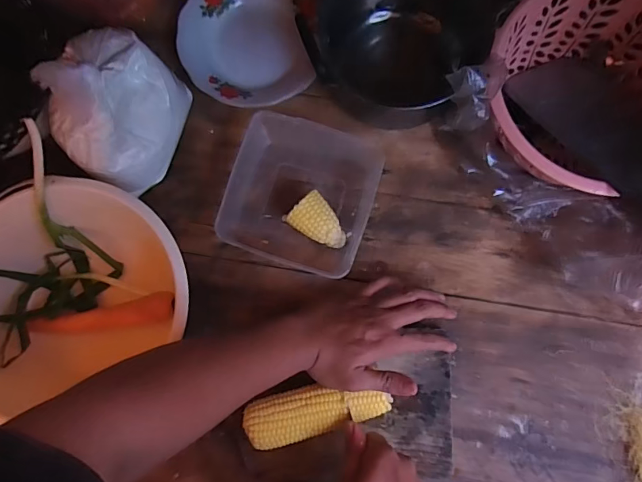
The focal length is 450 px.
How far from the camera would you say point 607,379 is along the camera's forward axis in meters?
0.505

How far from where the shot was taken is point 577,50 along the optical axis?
1.853 feet

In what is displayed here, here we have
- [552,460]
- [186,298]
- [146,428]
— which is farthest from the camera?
[552,460]

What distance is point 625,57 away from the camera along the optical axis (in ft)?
1.780

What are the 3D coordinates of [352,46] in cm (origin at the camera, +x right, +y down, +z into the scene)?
(3.8, -23.3, 56.5)

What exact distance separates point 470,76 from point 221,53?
0.297 metres

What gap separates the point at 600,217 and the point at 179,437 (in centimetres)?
49.7

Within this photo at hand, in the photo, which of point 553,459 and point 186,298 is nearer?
point 186,298

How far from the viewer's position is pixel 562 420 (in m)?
0.493

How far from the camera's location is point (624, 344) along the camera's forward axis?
51.2 centimetres

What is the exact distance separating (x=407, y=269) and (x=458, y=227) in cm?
7.7

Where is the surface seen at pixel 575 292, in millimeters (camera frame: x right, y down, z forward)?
(297, 62, 526)

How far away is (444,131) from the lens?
554 mm

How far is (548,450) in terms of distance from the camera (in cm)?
48.6

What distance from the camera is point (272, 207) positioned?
1.780 feet

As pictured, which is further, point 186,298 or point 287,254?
point 287,254

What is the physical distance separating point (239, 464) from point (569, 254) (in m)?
0.453

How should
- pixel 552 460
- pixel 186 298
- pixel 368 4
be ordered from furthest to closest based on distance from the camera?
1. pixel 368 4
2. pixel 552 460
3. pixel 186 298

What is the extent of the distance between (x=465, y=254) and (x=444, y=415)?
185 mm

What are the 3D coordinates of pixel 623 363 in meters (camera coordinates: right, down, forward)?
(0.345, 0.140, 0.508)

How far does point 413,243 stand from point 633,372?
0.288 meters

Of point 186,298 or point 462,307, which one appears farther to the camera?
point 462,307

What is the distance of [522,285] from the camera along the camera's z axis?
0.525 metres
